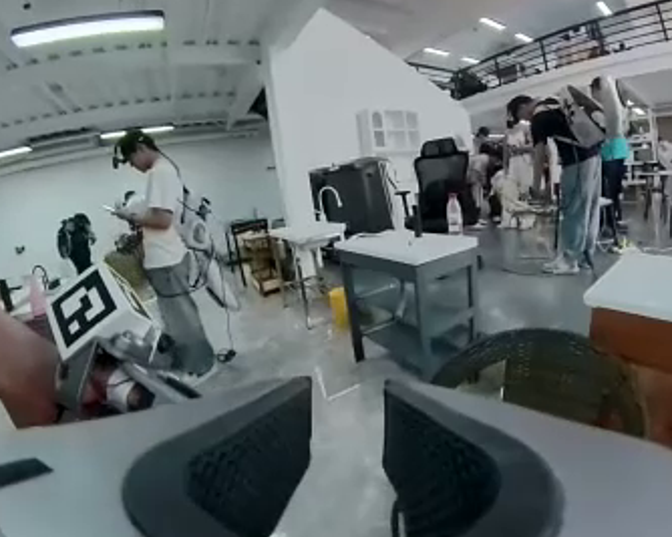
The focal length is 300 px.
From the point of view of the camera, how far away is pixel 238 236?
3.977 metres

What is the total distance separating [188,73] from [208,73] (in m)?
0.264

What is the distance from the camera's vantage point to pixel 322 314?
8.982 ft

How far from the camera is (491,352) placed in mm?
766

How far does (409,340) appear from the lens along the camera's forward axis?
67.62 inches

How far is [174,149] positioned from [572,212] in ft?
17.623

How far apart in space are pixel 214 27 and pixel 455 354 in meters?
3.398

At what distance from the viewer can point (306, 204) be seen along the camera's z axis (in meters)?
3.196

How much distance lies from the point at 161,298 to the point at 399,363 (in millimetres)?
1476

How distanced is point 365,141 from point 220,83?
227.2 centimetres

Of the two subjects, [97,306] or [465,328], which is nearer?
[97,306]

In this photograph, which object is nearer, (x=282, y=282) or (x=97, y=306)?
(x=97, y=306)

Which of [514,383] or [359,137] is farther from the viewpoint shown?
[359,137]

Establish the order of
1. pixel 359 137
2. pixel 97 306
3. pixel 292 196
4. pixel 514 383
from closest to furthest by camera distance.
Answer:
pixel 97 306
pixel 514 383
pixel 292 196
pixel 359 137

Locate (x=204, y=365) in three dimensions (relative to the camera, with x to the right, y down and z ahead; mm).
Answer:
(-870, 646, 1920)

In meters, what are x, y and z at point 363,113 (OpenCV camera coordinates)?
(0.369, -2.189, 3.947)

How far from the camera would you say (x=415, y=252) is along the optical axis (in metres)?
1.300

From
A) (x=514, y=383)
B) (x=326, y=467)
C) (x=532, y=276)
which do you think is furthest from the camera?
(x=532, y=276)

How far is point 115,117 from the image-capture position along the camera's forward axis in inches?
147.46

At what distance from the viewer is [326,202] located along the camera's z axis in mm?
2949

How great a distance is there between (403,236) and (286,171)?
182.8 centimetres

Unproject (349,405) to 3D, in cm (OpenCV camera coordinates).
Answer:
(6.3, 72.3, 155.1)

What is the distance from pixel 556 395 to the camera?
64.0 cm
